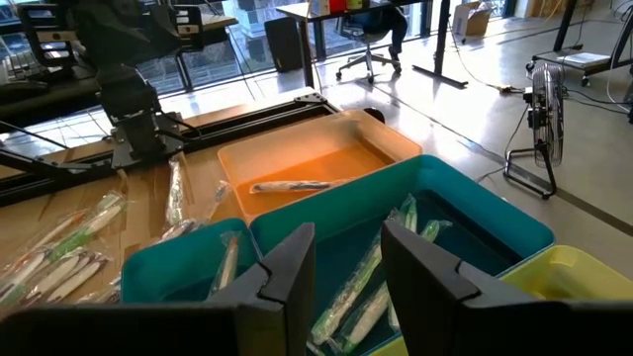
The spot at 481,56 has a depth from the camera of 348 cm.
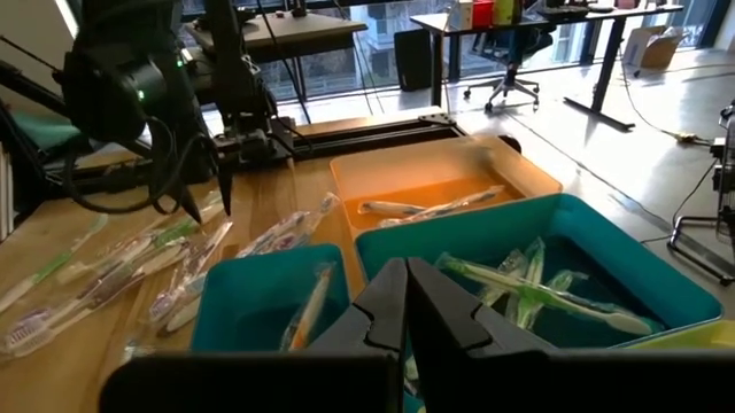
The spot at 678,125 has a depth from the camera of 265 cm.
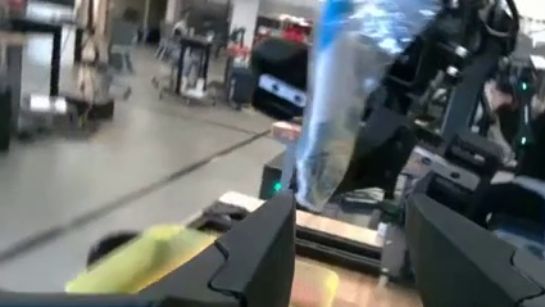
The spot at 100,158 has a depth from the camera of 356 cm.
